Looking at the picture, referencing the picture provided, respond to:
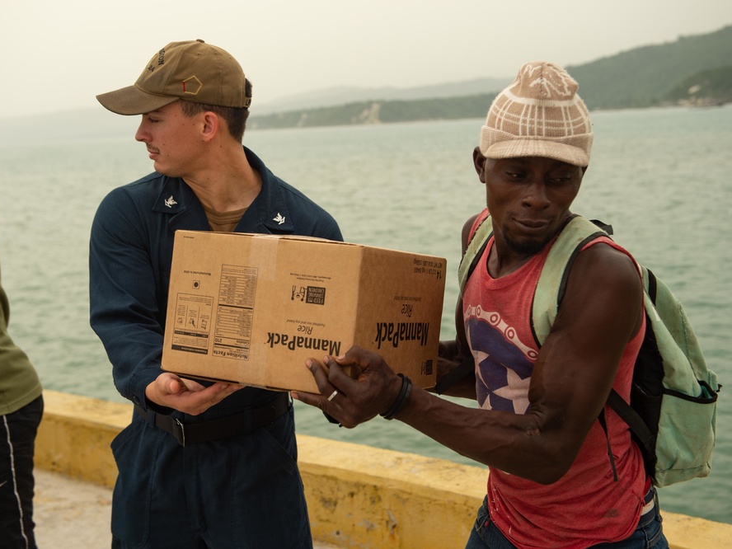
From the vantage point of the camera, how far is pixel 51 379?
44.3 feet

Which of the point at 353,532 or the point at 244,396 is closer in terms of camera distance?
the point at 244,396

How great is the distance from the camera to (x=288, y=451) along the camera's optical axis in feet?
8.86

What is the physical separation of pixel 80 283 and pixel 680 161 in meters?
38.5

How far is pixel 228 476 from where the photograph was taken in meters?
2.53

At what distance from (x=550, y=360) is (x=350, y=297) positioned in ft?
1.64

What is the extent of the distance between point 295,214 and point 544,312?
42.6 inches

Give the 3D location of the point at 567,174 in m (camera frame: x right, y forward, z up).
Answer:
(0.48, 1.95, 0.24)

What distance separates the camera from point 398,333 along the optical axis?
7.06 feet

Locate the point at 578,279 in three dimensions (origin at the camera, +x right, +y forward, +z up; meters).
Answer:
(0.49, 1.86, -0.01)

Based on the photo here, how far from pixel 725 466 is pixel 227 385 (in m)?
8.19

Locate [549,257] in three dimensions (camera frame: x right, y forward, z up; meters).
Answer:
(0.44, 1.95, 0.04)

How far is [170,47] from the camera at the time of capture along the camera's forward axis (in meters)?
2.58

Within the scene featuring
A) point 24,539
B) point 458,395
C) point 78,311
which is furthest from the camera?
point 78,311

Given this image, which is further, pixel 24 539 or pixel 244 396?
pixel 24 539

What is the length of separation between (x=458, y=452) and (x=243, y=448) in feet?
2.89

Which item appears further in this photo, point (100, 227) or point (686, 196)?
point (686, 196)

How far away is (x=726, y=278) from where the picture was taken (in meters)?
19.7

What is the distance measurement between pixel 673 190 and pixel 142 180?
3762 centimetres

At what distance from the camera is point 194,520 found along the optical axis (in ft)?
8.22

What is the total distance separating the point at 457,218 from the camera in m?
30.8

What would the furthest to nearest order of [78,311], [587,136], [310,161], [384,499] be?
[310,161], [78,311], [384,499], [587,136]

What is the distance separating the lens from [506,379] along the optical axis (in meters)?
2.07
